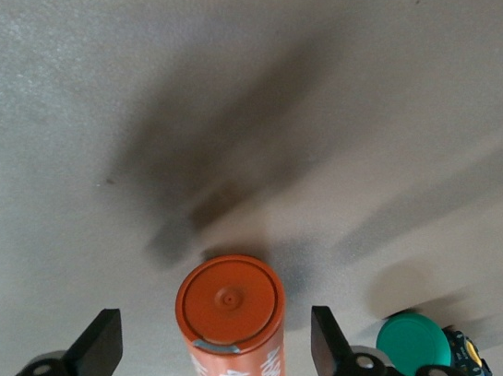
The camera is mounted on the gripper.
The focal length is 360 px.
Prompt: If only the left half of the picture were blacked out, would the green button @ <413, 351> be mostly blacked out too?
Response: no

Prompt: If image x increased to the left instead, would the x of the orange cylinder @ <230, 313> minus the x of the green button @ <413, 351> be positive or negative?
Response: positive

